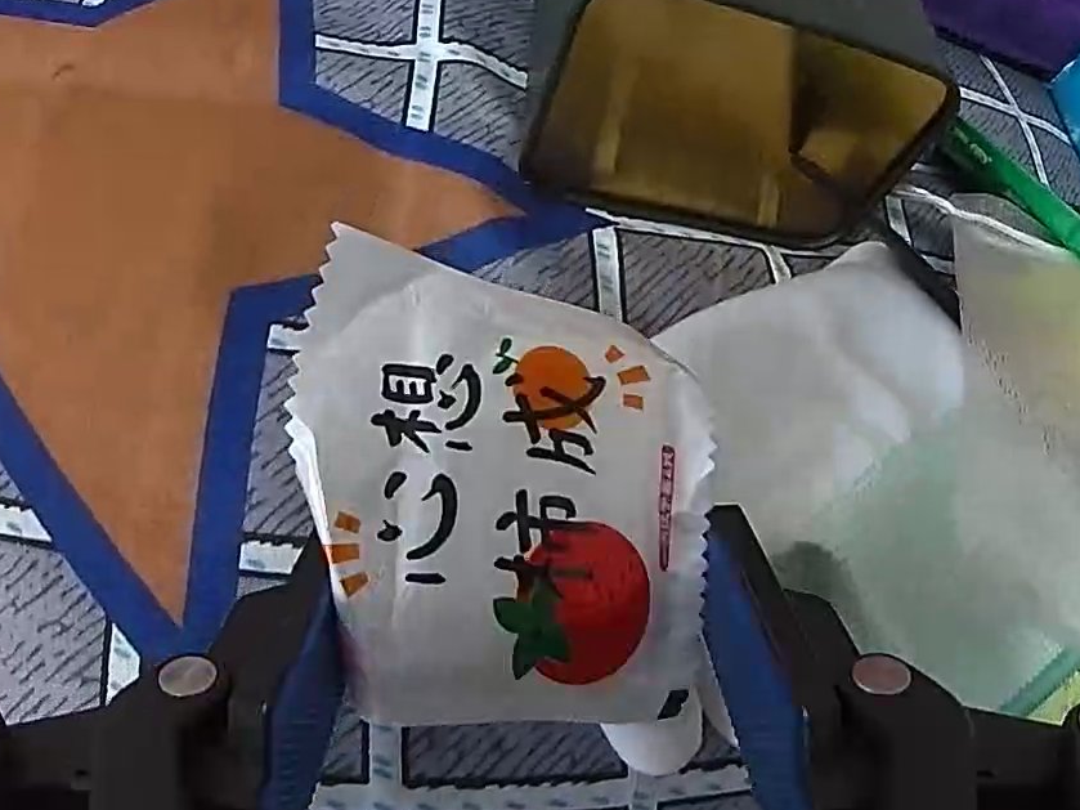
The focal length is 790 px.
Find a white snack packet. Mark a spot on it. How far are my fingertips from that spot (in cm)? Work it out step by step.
Where the fingertips would meet: pixel (530, 529), depth ≈ 13.1 cm
White snack packet: pixel (505, 460), depth ≈ 10.4 cm
Ahead = object depth - fingertip depth = 10.4 - 13.1 = -2.7 cm
Right of the fingertips ≈ -0.3 cm
Down from the fingertips ≈ -1.7 cm
Distance = √(ahead² + right² + down²) = √((-2.7)² + (-0.3)² + (-1.7)²) = 3.2 cm
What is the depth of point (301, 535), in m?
0.12
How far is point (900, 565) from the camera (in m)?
0.11
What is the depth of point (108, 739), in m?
0.06
